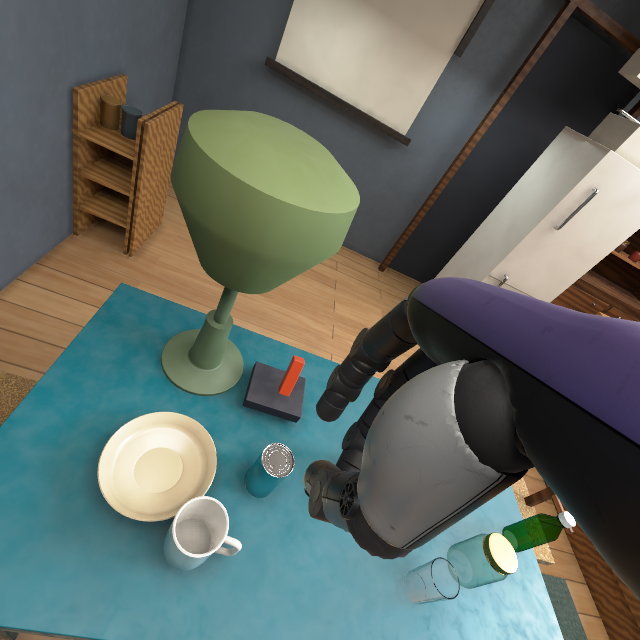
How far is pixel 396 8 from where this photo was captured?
2174 mm

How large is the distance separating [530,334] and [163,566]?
698 millimetres

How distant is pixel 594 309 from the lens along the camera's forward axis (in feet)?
8.888

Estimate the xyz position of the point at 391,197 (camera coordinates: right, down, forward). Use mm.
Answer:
(615, -1054, 3015)

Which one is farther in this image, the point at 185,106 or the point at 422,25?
the point at 185,106

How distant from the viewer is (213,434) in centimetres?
76.6

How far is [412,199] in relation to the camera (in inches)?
118.71

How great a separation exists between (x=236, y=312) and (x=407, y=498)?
207.9 cm

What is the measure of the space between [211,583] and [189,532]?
0.291 feet

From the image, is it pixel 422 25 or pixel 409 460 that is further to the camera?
pixel 422 25

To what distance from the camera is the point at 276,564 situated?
652 millimetres

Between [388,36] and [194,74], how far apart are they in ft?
4.495

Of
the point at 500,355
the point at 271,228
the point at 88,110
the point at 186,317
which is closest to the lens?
the point at 500,355

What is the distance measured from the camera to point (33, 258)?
172.5 centimetres

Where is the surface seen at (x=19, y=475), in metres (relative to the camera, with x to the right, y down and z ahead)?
(-0.495, 0.256, 0.577)

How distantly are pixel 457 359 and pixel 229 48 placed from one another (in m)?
3.019

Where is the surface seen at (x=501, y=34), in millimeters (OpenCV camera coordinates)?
(1175, -1849, 2269)

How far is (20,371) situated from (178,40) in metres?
2.298

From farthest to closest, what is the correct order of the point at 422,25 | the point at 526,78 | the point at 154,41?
1. the point at 526,78
2. the point at 422,25
3. the point at 154,41

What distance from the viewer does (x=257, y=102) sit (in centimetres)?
260.9

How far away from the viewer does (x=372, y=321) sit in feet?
8.908

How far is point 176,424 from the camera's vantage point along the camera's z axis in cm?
71.9

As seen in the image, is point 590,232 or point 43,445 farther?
point 590,232
